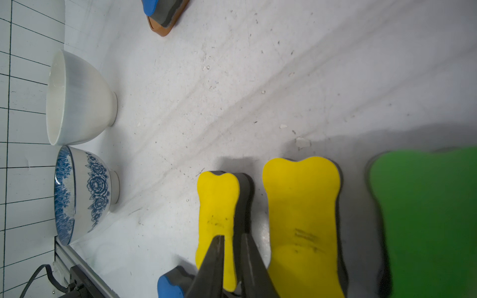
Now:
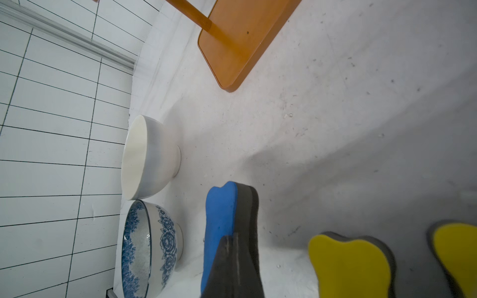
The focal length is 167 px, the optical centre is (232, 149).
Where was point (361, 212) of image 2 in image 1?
[242, 155]
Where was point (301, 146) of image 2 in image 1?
[212, 98]
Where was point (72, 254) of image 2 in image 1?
[6, 203]
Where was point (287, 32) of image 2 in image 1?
out of view
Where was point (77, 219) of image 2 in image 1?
[7, 168]
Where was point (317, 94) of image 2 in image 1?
[229, 48]
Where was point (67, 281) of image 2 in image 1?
[4, 229]
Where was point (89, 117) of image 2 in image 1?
[5, 46]
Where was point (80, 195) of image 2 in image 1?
[6, 142]
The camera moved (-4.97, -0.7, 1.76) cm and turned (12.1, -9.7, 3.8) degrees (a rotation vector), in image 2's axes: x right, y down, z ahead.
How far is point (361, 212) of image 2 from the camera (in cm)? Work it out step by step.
In image 1: (242, 155)
Lens distortion: small
Without the rotation = (242, 155) rotated by (-12.1, 9.7, -3.8) degrees = (273, 190)
Shift in x = 273 - 361 = -88 px
Pixels from centre = 273 - 232 = 41 px
Depth = (focal length * move right - pixels from centre * move ahead) / shift = (167 * (-4.97) - 41 * 1.76) / (-88) = (-829.99 - 72.16) / (-88) = -902.15 / (-88) = 10.3 cm
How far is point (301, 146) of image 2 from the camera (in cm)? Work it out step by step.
In image 1: (212, 98)
Lens distortion: small
Without the rotation = (212, 98) rotated by (-12.1, 9.7, -3.8) degrees = (239, 135)
Shift in x = 239 - 301 = -62 px
Pixels from centre = 239 - 232 = 7 px
Depth = (focal length * move right - pixels from centre * move ahead) / shift = (167 * (-4.97) - 7 * 1.76) / (-62) = (-829.99 - 12.32) / (-62) = -842.31 / (-62) = 13.6 cm
